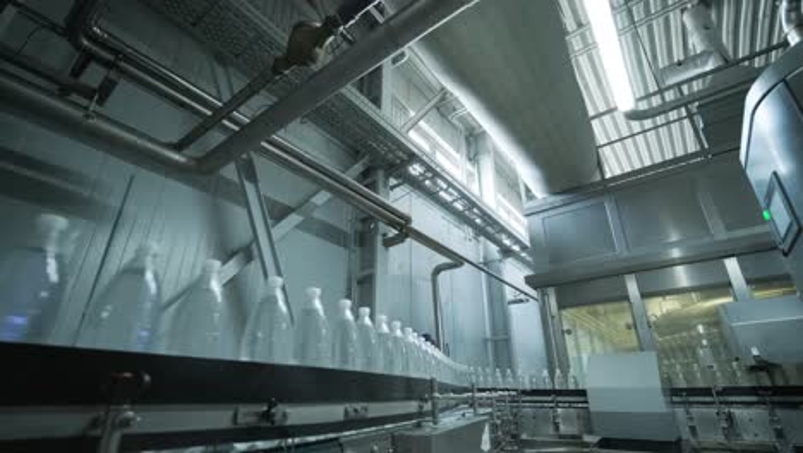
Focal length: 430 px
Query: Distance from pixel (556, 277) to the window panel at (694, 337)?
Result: 134 centimetres
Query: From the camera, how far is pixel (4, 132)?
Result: 231 centimetres
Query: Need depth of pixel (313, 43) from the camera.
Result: 184 centimetres
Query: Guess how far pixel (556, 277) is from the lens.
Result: 473 centimetres
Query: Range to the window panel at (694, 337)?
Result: 401 centimetres
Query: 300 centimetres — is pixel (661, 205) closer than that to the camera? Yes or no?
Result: no
